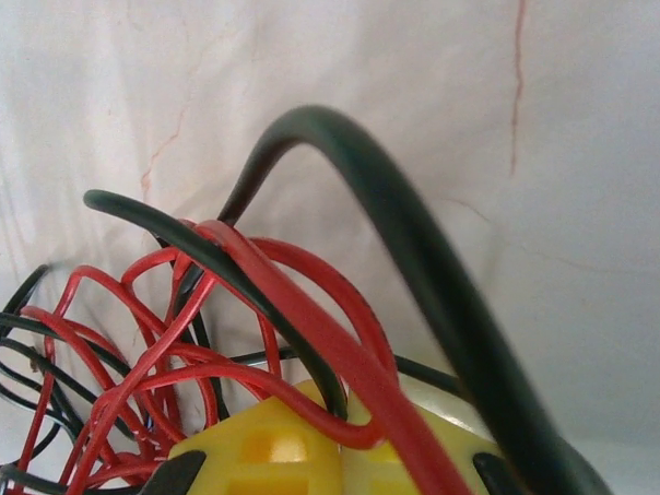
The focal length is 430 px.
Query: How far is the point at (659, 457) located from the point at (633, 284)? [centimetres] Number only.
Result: 3.1
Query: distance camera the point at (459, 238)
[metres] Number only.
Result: 0.082
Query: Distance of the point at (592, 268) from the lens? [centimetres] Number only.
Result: 7.2
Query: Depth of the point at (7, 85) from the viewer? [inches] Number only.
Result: 6.1
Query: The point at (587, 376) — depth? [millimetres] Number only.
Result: 76
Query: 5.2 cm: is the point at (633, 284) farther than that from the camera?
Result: Yes.
